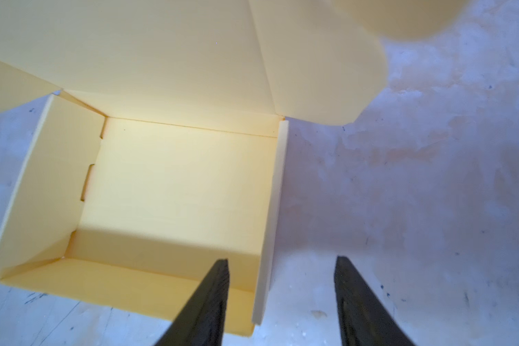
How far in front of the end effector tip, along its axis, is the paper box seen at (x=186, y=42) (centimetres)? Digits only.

0.9

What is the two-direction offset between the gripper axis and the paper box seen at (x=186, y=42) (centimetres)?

left by 2.7, up by 8.3

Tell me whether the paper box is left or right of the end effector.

left

